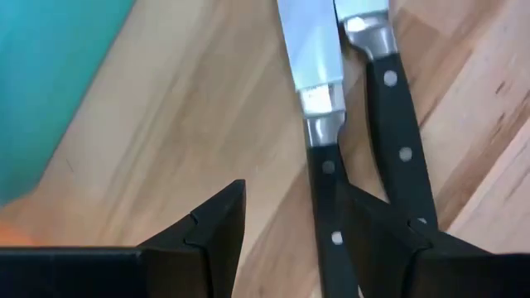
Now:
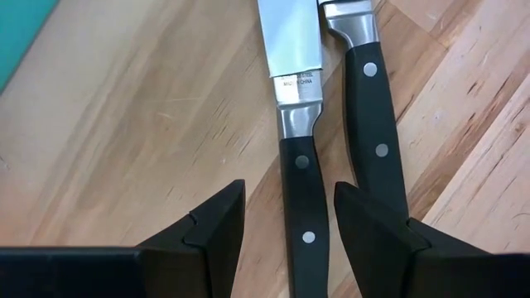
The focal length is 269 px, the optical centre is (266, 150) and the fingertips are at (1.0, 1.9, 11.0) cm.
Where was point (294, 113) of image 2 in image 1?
[319, 123]
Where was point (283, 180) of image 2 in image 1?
[311, 185]
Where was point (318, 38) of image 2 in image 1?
[339, 52]
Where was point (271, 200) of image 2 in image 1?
[301, 203]
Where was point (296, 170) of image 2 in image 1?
[323, 174]
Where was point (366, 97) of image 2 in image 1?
[387, 104]
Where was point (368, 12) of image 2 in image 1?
[386, 25]
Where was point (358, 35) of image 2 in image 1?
[378, 46]
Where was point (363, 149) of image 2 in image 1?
[386, 154]
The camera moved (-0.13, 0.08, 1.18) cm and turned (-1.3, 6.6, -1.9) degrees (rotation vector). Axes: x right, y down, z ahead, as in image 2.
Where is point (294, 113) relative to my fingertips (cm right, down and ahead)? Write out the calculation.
Match in image 1: (319, 123)
Lens distortion: small
With the camera's turn undone = (319, 123) rotated by (1.3, -6.6, 1.9) degrees = (288, 119)
Disparity in x = 288 - 294 = -6 px, too small to triangulate
Depth ≈ 11.9 cm
Right of the camera = (x - centre x) * depth / focal length = (294 - 266) * 11.9 / 269 = 1.2 cm
Down from the camera = (y - centre y) * depth / focal length = (113 - 150) * 11.9 / 269 = -1.6 cm
From the fingertips = (right, down, depth) - fingertips = (1.2, -1.6, 11.9) - (1.0, 1.9, 11.0) = (0.2, -3.5, 0.9) cm
If I closed now, would that point be between the fingertips? no
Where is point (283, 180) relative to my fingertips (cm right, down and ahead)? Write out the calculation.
Match in image 1: (311, 185)
Lens distortion: small
With the camera's turn undone = (311, 185) rotated by (1.3, -6.6, 1.9) degrees = (278, 179)
Disparity in x = 278 - 283 = -5 px, too small to triangulate
Depth ≈ 12.3 cm
Right of the camera = (x - centre x) * depth / focal length = (283 - 266) * 12.3 / 269 = 0.8 cm
Down from the camera = (y - centre y) * depth / focal length = (180 - 150) * 12.3 / 269 = 1.4 cm
From the fingertips = (right, down, depth) - fingertips = (0.8, 1.4, 12.3) - (1.0, 1.9, 11.0) = (-0.2, -0.5, 1.3) cm
If I closed now, would that point be between the fingertips? maybe
